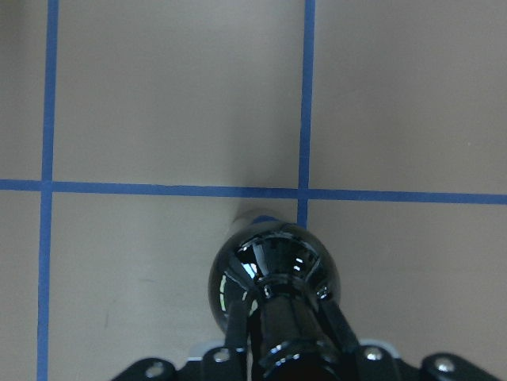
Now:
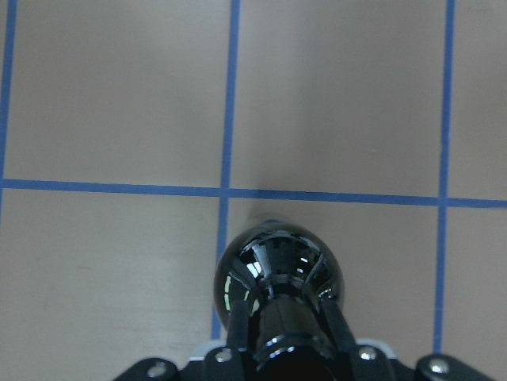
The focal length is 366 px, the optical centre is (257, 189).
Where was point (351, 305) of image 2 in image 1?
[454, 318]
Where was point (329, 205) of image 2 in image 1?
[430, 208]
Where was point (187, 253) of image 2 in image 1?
hidden
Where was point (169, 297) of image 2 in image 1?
hidden
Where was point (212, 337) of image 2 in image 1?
hidden
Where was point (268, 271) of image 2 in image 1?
moved
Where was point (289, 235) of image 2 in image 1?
moved
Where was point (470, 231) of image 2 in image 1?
out of view
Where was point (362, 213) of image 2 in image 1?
[467, 216]
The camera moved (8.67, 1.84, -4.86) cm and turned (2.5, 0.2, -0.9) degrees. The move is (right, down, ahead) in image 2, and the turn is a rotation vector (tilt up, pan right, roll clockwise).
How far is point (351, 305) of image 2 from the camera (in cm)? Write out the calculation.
In image 1: (454, 318)
Lens distortion: small
Without the rotation = (454, 318) rotated by (-2.5, -0.2, 0.9) degrees = (453, 339)
Disparity in x = 453 − 351 = 102 px
Pixels from centre = 453 − 257 = 196 px
Depth = (focal length × move right − pixels from centre × move ahead) ÷ disparity = (366 × 8.67 − 196 × (-4.86)) ÷ 102 = (3173.22 − (-952.56)) ÷ 102 = 4125.78 ÷ 102 = 40.4 cm
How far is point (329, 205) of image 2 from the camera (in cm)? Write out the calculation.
In image 1: (430, 208)
Lens distortion: small
Without the rotation = (430, 208) rotated by (-2.5, -0.2, 0.9) degrees = (429, 227)
Disparity in x = 429 − 329 = 100 px
Pixels from centre = 429 − 257 = 172 px
Depth = (focal length × move right − pixels from centre × move ahead) ÷ disparity = (366 × 8.67 − 172 × (-4.86)) ÷ 100 = (3173.22 − (-835.92)) ÷ 100 = 4009.14 ÷ 100 = 40.1 cm
